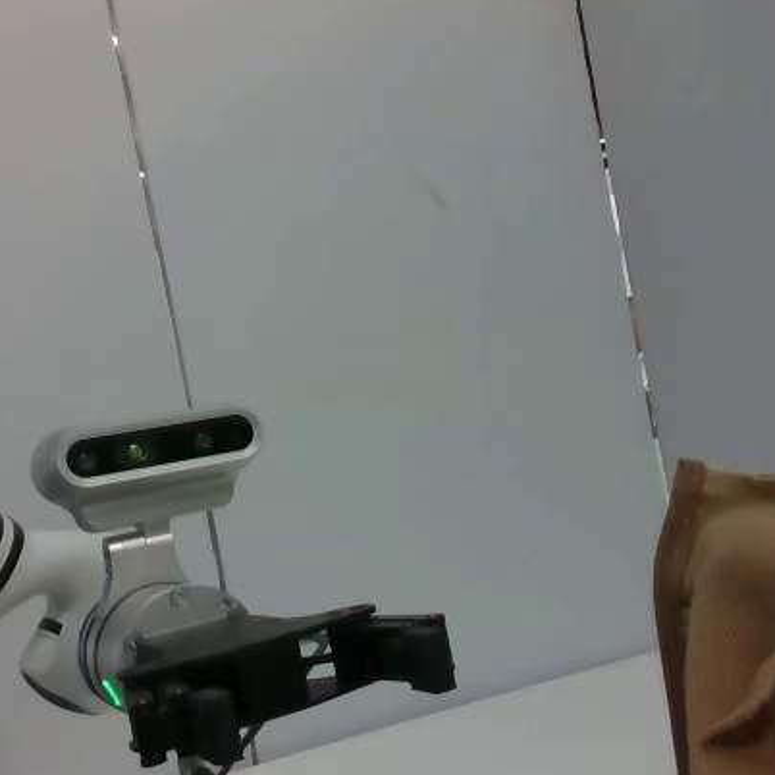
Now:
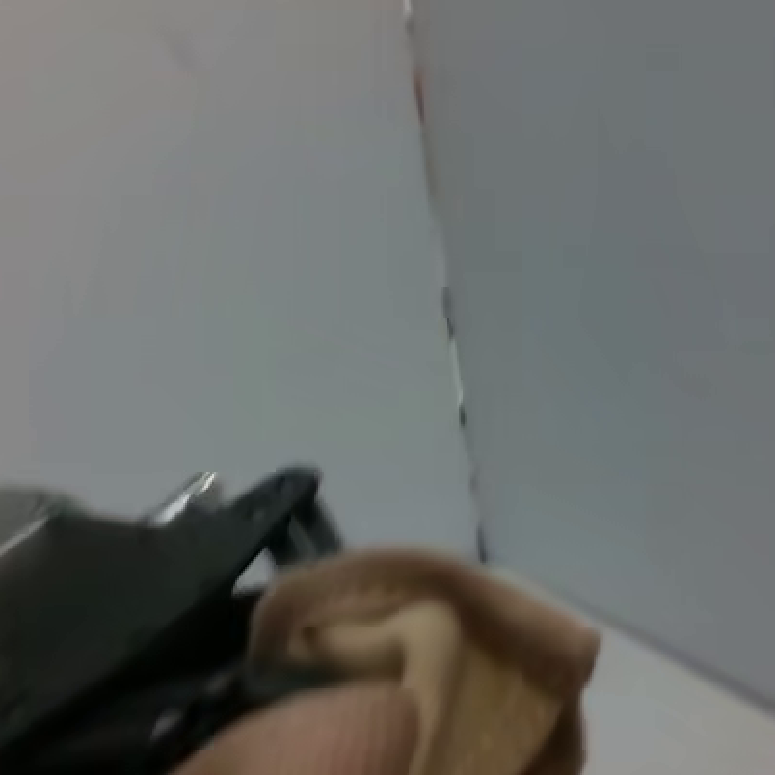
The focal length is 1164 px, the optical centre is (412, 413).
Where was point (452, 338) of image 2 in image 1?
[657, 447]
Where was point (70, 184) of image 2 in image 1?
[356, 321]
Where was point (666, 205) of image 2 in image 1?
out of view
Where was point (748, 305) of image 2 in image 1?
out of view
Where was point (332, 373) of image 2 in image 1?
[558, 474]
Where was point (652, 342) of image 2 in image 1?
out of view
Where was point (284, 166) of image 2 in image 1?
[516, 306]
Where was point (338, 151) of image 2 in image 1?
[558, 294]
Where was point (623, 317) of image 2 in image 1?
out of view
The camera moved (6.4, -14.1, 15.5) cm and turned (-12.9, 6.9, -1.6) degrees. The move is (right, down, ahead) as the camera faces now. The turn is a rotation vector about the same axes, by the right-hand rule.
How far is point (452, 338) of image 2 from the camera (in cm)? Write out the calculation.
In image 1: (657, 447)
Lens distortion: small
Corrected for the turn = (657, 447) rotated by (12.9, -6.9, 1.6) degrees = (519, 188)
Shift in y = 188 - 338 = -150 px
Pixels from centre = 188 - 413 = -225 px
Depth = (focal length * move down - pixels from centre * move ahead) / shift = (1164 * (-14.1) - (-225) * 15.5) / (-150) = (-16412.4 - (-3487.5)) / (-150) = -12924.9 / (-150) = 86.2 cm
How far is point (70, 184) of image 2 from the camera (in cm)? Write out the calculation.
In image 1: (356, 321)
Lens distortion: small
Corrected for the turn = (356, 321) rotated by (12.9, -6.9, 1.6) degrees = (214, 41)
Shift in x = 214 - 70 = 144 px
Pixels from centre = 214 - 412 = -198 px
Depth = (focal length * move right - pixels from centre * move ahead) / shift = (1164 * 6.4 - (-198) * 15.5) / 144 = (7449.6 - (-3069)) / 144 = 10518.6 / 144 = 73.0 cm
